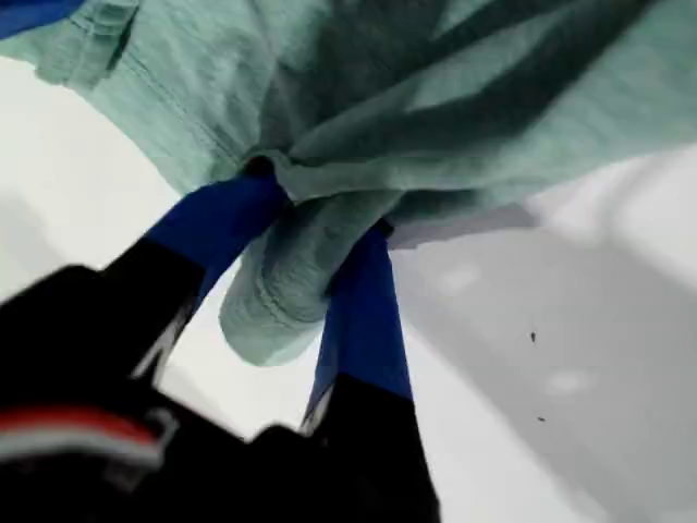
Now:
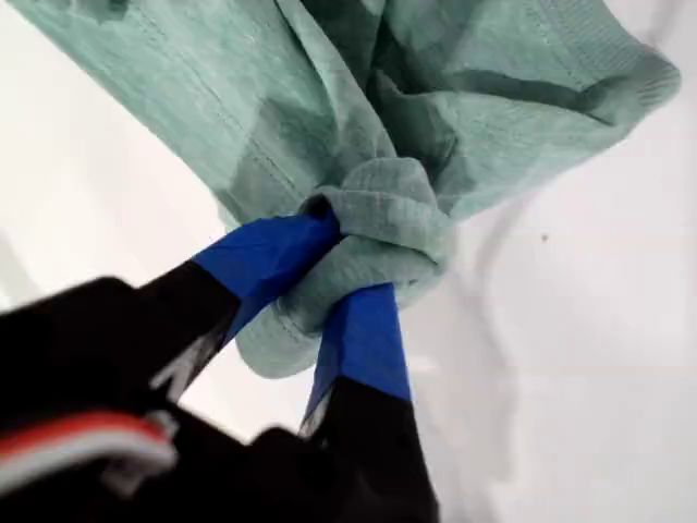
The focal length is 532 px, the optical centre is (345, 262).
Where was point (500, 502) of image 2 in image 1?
out of view
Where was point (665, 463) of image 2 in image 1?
out of view
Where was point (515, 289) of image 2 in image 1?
out of view
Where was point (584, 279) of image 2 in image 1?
out of view
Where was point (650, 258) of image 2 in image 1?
out of view
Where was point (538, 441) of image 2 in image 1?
out of view
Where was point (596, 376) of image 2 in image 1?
out of view
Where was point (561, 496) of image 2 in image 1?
out of view
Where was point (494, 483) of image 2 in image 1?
out of view
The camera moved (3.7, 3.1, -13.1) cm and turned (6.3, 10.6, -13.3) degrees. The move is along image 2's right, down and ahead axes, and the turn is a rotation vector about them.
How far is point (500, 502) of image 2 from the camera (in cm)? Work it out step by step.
Match in image 1: out of view, so can't triangulate
Depth ≈ 27.6 cm
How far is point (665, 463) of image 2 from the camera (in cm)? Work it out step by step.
Match in image 1: out of view, so can't triangulate
Depth ≈ 23.6 cm
